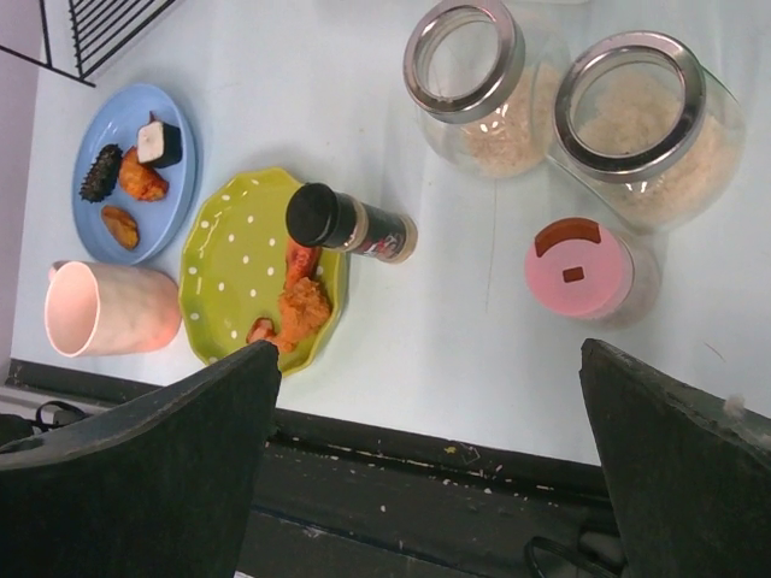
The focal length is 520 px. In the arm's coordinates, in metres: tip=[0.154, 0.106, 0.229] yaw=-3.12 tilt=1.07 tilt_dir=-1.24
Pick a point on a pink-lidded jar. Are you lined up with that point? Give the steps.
Pink-lidded jar: at (590, 267)
Going straight down, the gripper lands at: (592, 347)
Gap right in the image ≈ 0.023 m
Gap up in the image ≈ 0.038 m
Image right, in the arm's axes = (cos(yaw), sin(yaw)) = (cos(-3.12), sin(-3.12)) = (-1.000, -0.022)
Image up, in the arm's axes = (-sin(yaw), cos(yaw)) = (0.022, -1.000)
Move = gap right * image right + gap up * image up = 0.023 * (-1.000, -0.022) + 0.038 * (0.022, -1.000) = (-0.022, -0.039) m
Target = tip + move = (0.154, 0.106) + (-0.022, -0.039) = (0.132, 0.067) m
Length of the move = sqrt((-0.022)^2 + (-0.039)^2) = 0.045 m
Lined up (within 0.02 m)? 0.045 >= 0.02, so no
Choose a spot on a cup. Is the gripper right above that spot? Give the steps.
Cup: at (112, 316)
Going straight down, the gripper lands at: (592, 347)
Gap right in the image ≈ -0.398 m
Gap up in the image ≈ 0.027 m
Image right, in the arm's axes = (cos(yaw), sin(yaw)) = (cos(-3.12), sin(-3.12)) = (-1.000, -0.022)
Image up, in the arm's axes = (-sin(yaw), cos(yaw)) = (0.022, -1.000)
Move = gap right * image right + gap up * image up = -0.398 * (-1.000, -0.022) + 0.027 * (0.022, -1.000) = (0.399, -0.018) m
Target = tip + move = (0.154, 0.106) + (0.399, -0.018) = (0.553, 0.088) m
Length of the move = sqrt(0.399^2 + (-0.018)^2) = 0.399 m
Lined up (within 0.02 m)? 0.399 >= 0.02, so no
